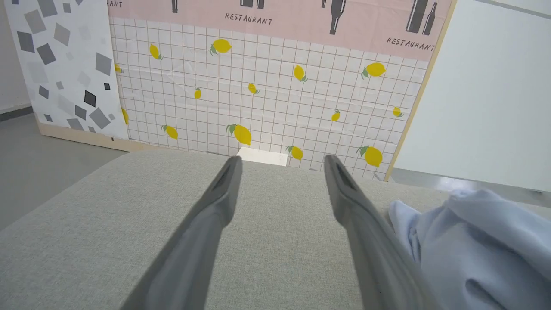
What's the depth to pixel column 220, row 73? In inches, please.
33.9
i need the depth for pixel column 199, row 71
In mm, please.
864
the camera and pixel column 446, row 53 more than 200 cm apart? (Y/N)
N
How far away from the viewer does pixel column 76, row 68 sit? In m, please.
0.906
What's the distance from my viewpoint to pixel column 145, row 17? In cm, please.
79.5
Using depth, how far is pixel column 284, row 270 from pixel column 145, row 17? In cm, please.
99.9
